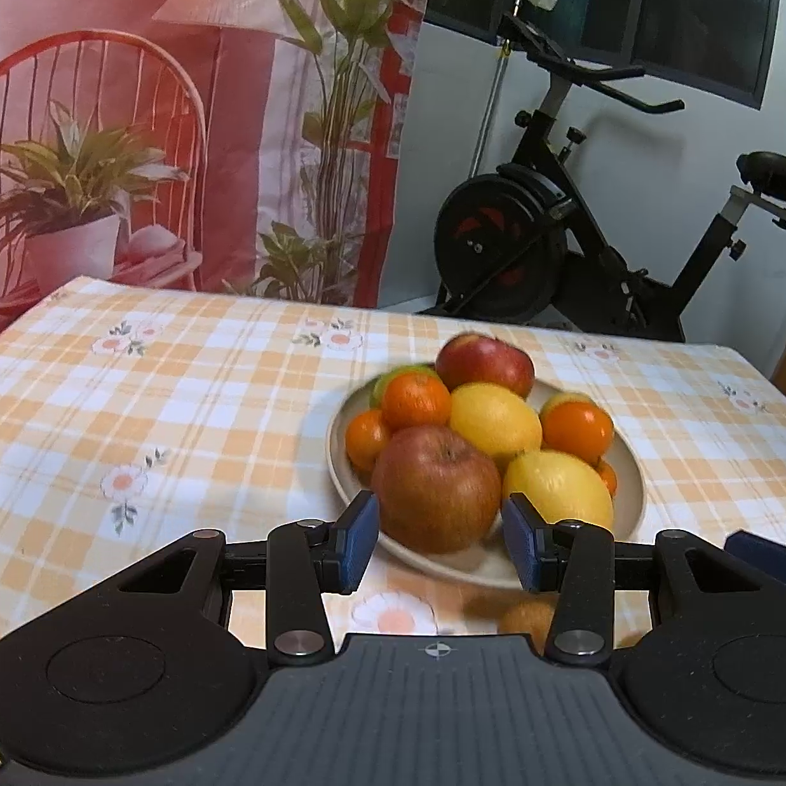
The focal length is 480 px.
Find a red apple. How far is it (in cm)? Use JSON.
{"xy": [486, 366], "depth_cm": 30.4}
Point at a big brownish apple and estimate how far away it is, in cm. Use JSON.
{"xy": [436, 487], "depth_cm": 21.2}
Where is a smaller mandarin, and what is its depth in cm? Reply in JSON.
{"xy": [367, 436], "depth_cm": 26.1}
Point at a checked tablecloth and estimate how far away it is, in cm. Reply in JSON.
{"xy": [131, 417], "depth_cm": 28.1}
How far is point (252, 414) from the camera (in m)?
0.311
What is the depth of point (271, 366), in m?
0.364
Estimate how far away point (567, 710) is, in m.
0.047
